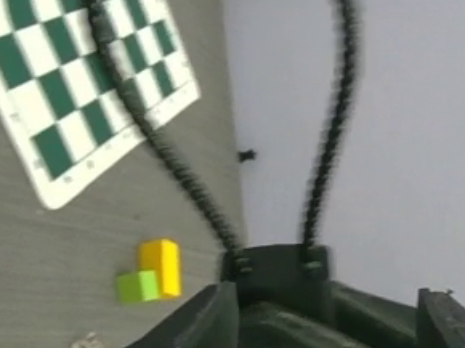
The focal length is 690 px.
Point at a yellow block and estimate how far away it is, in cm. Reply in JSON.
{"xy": [159, 254], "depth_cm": 62.7}
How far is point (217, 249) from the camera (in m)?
0.79
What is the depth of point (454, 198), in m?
0.85
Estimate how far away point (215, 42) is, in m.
0.90
